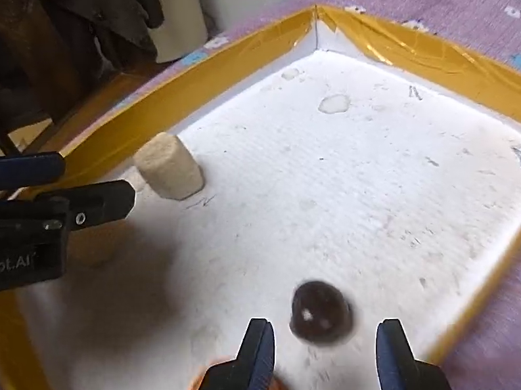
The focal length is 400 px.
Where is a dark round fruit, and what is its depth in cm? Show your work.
Pixel: (322, 312)
Edges: (320, 346), (326, 282)
Span in the image = √((326 - 320)² + (346 - 282)²) = 64 px
Real span ≈ 2.7 cm
Distance = focal length × real span / span in the image = 400 × 2.7 / 64 = 16.9 cm
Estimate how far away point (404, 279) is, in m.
0.186
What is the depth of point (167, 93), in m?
0.245
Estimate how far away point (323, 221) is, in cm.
21.0
